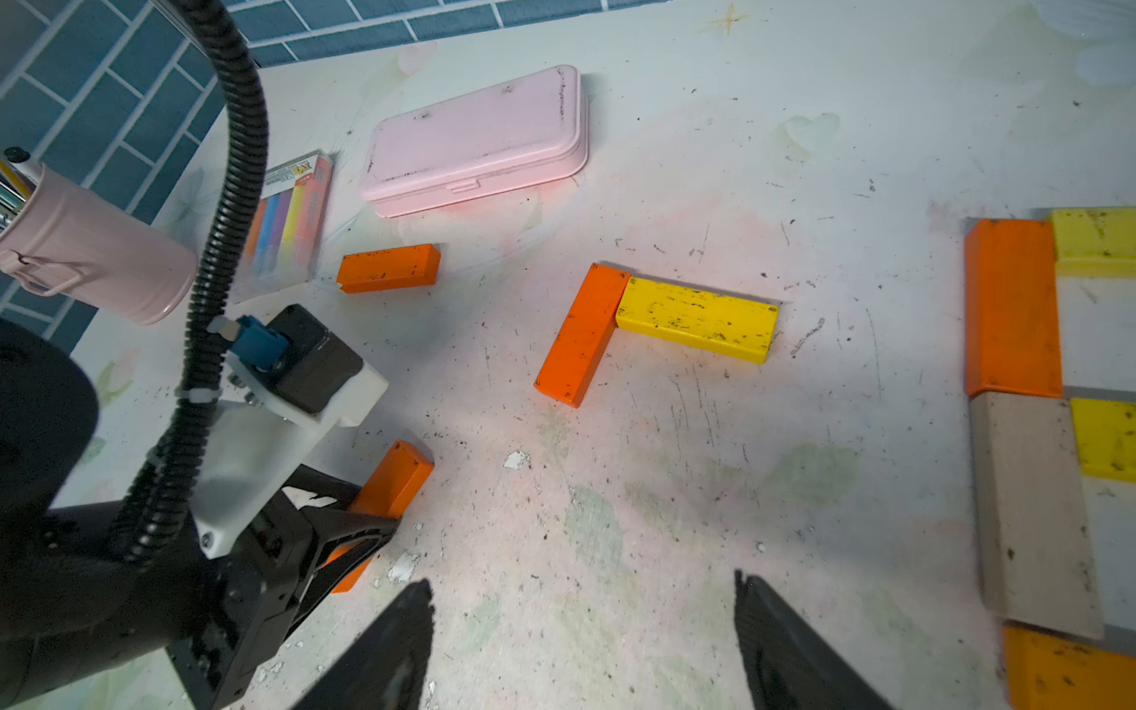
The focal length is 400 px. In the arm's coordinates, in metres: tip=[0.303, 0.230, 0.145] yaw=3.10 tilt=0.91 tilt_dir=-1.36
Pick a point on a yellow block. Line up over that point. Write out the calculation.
Yellow block: at (700, 319)
Where the gripper would land: (651, 574)
Error right in the picture ≈ 0.040 m
Error up in the picture ≈ 0.128 m
Picture right, in the arm's axes = (cos(yaw), sin(yaw)) = (cos(3.10), sin(3.10)) = (-0.999, 0.042)
Picture up, in the arm's axes = (-sin(yaw), cos(yaw)) = (-0.042, -0.999)
Move = error right · picture right + error up · picture up = 0.040 · (-0.999, 0.042) + 0.128 · (-0.042, -0.999) = (-0.045, -0.126) m
New position = tip + move = (0.303, 0.230) + (-0.045, -0.126) = (0.258, 0.104) m
Length of the move = √((-0.045)² + (-0.126)²) = 0.134 m
Already lined up (within 0.02 m)? 0.134 ≥ 0.02, so no
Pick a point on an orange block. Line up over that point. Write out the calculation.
Orange block: at (1012, 279)
Where the gripper would land: (651, 574)
Error right in the picture ≈ 0.188 m
Error up in the picture ≈ 0.128 m
Picture right, in the arm's axes = (cos(yaw), sin(yaw)) = (cos(3.10), sin(3.10)) = (-0.999, 0.042)
Picture up, in the arm's axes = (-sin(yaw), cos(yaw)) = (-0.042, -0.999)
Move = error right · picture right + error up · picture up = 0.188 · (-0.999, 0.042) + 0.128 · (-0.042, -0.999) = (-0.193, -0.120) m
New position = tip + move = (0.303, 0.230) + (-0.193, -0.120) = (0.110, 0.110) m
Length of the move = √((-0.193)² + (-0.120)²) = 0.227 m
Already lined up (within 0.02 m)? 0.227 ≥ 0.02, so no
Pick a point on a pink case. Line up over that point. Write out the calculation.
Pink case: at (499, 139)
Where the gripper would land: (651, 574)
Error right in the picture ≈ -0.095 m
Error up in the picture ≈ 0.289 m
Picture right, in the arm's axes = (cos(yaw), sin(yaw)) = (cos(3.10), sin(3.10)) = (-0.999, 0.042)
Picture up, in the arm's axes = (-sin(yaw), cos(yaw)) = (-0.042, -0.999)
Move = error right · picture right + error up · picture up = -0.095 · (-0.999, 0.042) + 0.289 · (-0.042, -0.999) = (0.083, -0.293) m
New position = tip + move = (0.303, 0.230) + (0.083, -0.293) = (0.386, -0.063) m
Length of the move = √(0.083² + (-0.293)²) = 0.305 m
Already lined up (within 0.02 m)? 0.305 ≥ 0.02, so no
